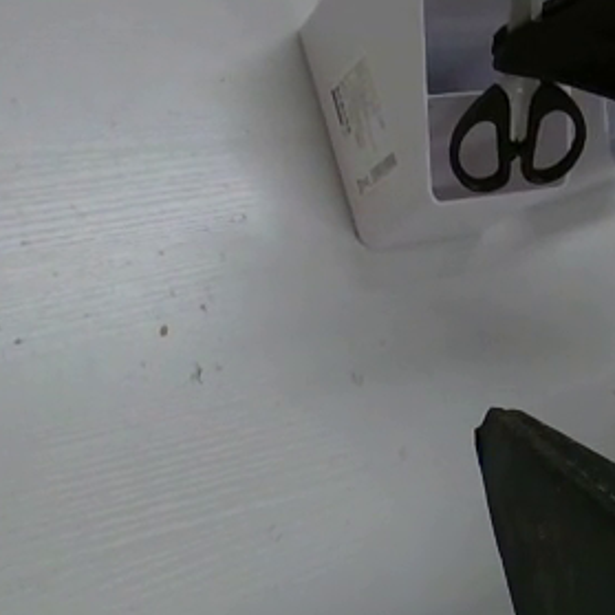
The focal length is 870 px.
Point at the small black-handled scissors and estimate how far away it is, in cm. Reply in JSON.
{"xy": [516, 104], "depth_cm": 39.6}
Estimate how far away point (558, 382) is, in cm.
51.5
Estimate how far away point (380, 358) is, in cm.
47.1
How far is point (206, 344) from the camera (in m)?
0.43
